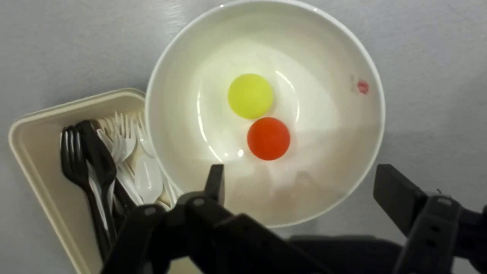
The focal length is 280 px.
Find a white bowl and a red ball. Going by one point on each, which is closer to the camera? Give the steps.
White bowl: pixel (337, 64), depth ≈ 21.8 cm
Red ball: pixel (268, 139), depth ≈ 27.0 cm
Depths: 21.8 < 27.0
Closer to the camera: white bowl
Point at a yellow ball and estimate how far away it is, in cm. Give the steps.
Position in the image: (250, 95)
Edges: (231, 82), (269, 110)
Apparent size = sqrt((269 - 231)^2 + (110 - 82)^2) = 47 px
Real size ≈ 4.3 cm
Distance from the camera = focal length * real size / apparent size = 280 * 4.3 / 47 = 25.6 cm
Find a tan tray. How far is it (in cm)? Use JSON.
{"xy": [41, 152], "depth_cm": 28.6}
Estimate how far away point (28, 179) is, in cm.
27.6
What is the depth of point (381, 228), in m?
0.315
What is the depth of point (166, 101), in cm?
23.3
